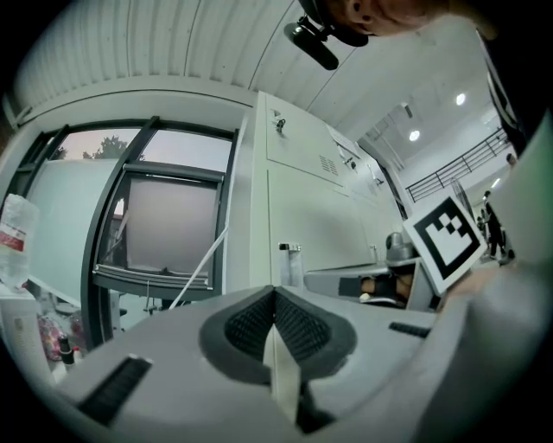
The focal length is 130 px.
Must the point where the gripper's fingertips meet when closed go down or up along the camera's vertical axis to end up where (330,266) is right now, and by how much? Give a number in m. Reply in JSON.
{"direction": "down", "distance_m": 0.032}

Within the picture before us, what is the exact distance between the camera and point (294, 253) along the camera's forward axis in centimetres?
20.5

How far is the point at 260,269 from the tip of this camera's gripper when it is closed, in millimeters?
72

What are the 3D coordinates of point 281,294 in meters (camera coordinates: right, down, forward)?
(0.004, 0.057, 0.094)

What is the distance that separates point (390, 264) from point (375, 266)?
0.020 metres

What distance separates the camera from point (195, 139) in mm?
1094

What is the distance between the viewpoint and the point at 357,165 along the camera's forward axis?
1.668ft

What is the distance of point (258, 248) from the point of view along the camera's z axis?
184 millimetres

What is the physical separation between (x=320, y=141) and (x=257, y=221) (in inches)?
16.41

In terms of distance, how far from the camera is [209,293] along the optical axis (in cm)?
66.8

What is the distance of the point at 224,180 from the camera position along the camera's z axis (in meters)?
0.967

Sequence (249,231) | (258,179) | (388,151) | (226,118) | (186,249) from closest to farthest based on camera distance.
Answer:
(249,231)
(258,179)
(186,249)
(226,118)
(388,151)

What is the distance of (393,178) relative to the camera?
432.3 centimetres

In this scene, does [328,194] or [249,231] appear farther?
[328,194]

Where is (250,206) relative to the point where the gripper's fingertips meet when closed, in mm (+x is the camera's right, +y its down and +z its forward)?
(-50, -78, 96)

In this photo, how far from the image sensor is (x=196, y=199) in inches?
35.82

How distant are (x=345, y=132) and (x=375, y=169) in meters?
1.095

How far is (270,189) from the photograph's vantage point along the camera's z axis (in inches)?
9.16

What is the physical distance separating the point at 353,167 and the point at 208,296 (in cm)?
96.3

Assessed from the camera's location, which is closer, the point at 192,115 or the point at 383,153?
the point at 192,115

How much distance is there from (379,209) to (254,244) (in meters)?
0.538

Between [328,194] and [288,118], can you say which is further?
[288,118]

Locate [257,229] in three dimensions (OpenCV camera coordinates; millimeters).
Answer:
(-29, 12, 194)

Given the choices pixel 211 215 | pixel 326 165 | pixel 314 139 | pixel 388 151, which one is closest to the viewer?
pixel 326 165

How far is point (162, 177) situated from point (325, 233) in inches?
48.25

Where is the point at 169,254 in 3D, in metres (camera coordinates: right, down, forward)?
(-0.720, 0.224, 0.726)

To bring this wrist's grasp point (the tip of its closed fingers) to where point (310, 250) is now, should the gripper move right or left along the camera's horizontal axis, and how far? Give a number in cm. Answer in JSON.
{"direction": "right", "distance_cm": 5.3}
